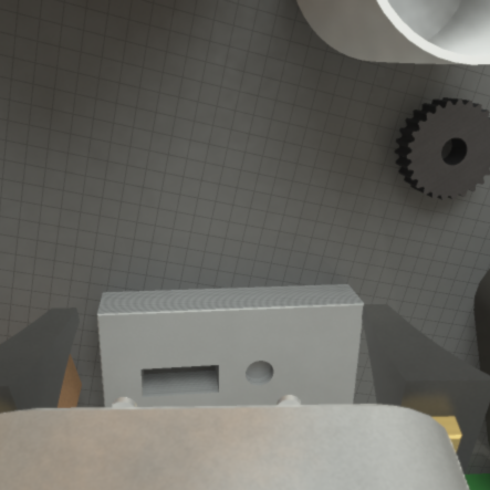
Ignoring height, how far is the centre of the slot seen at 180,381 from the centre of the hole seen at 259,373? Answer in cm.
3.7
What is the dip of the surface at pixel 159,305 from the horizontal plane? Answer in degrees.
90
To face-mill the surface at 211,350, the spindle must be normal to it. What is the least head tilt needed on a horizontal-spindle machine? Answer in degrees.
90
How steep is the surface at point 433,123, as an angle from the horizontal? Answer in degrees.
1
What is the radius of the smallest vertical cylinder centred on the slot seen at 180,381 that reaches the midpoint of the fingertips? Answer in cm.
7.2
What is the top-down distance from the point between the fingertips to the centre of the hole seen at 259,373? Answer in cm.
7.4
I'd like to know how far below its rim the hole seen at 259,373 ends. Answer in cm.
0.6
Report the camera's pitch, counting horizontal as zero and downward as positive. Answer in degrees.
70
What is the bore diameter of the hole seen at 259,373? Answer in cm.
1.4
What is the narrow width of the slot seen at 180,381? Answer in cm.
1.5
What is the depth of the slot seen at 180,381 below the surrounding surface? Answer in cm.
2.0
